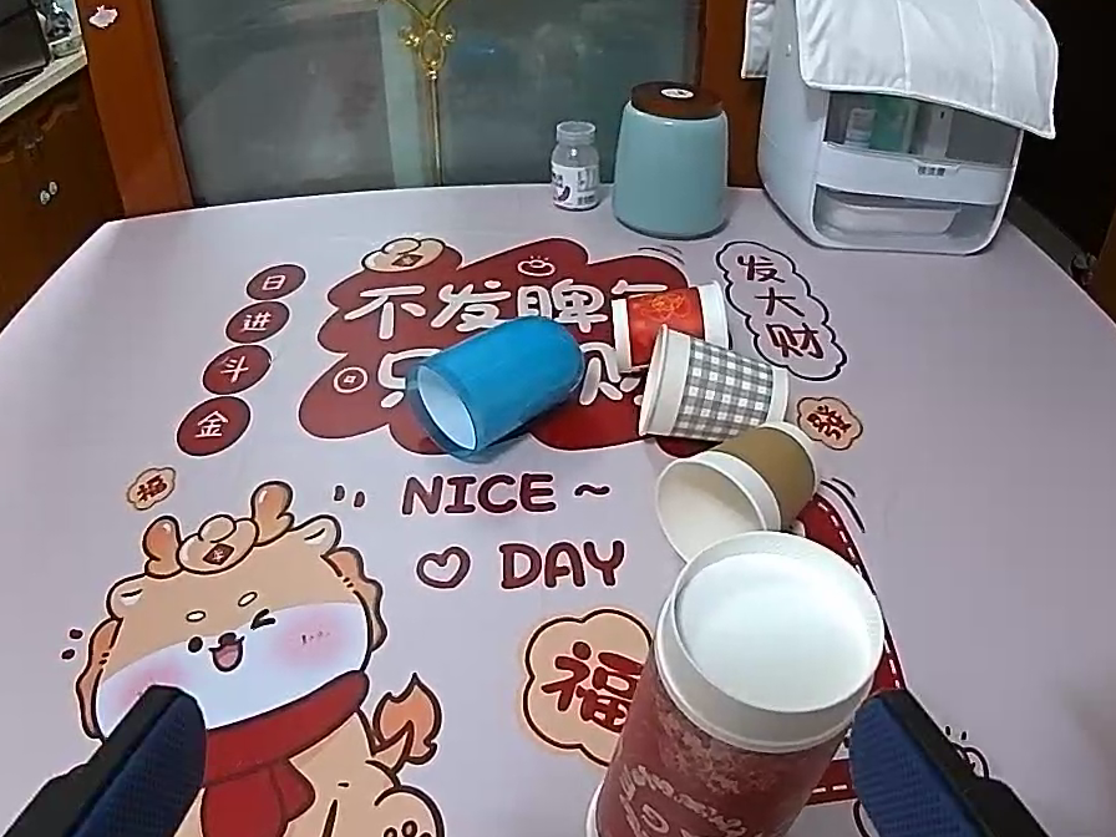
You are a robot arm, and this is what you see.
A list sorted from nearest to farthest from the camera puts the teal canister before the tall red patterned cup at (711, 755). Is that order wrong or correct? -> Wrong
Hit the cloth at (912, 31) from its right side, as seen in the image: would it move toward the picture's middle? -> Yes
